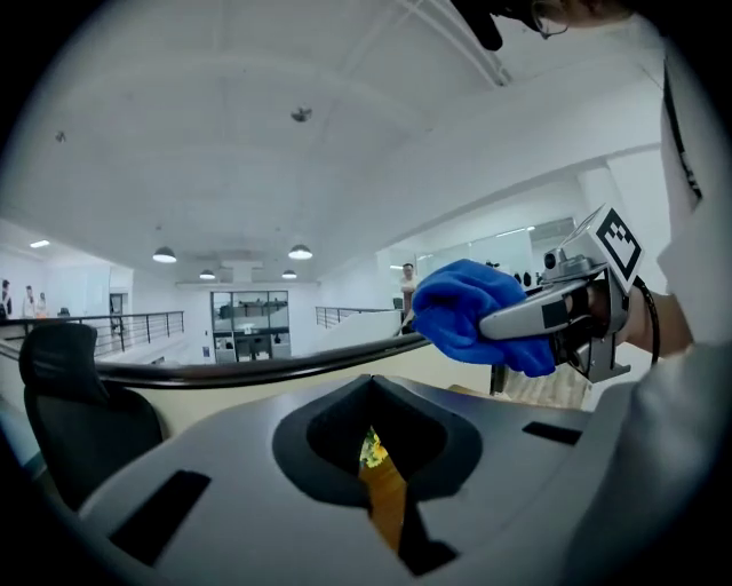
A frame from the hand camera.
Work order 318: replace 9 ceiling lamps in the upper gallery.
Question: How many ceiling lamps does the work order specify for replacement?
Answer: 9 ceiling lamps

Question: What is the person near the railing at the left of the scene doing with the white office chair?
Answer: The office chair is black and unoccupied.

Question: Find the distance between the point at (301, 270) and the camera. Answer in m. Round it.
Answer: 5.9 m from the camera.

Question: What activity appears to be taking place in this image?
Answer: Handling an item with hand-held grippers

Question: Depth comparison between the point at (284, 330) and the cloth near (469, 315): which is farther?
Answer: I'd go with the point at (284, 330).

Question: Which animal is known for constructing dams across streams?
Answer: The beaver is known for constructing dams across streams.

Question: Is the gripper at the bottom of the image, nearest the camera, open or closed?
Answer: Its jaws appear closed, with their tips meeting.

Question: Work out whether the point at (402, 161) or the point at (213, 275) is the more distant one.
Answer: I think the point at (213, 275).

Question: Please compute the straight-line distance between the cloth near (469, 315) and the point at (213, 275). Answer in m. Round it.
Answer: Around 6.6 m.

